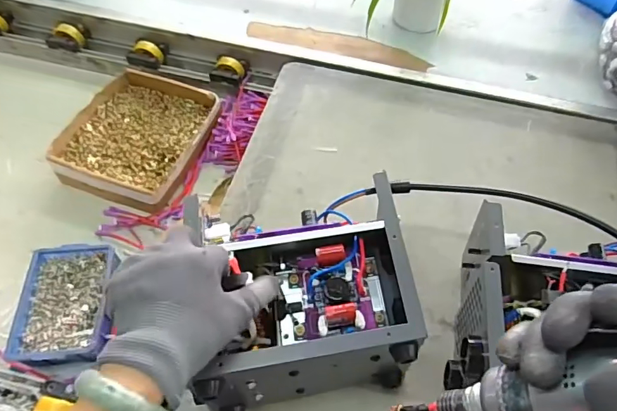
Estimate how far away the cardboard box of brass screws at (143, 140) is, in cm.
73.4
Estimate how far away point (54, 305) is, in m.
0.56
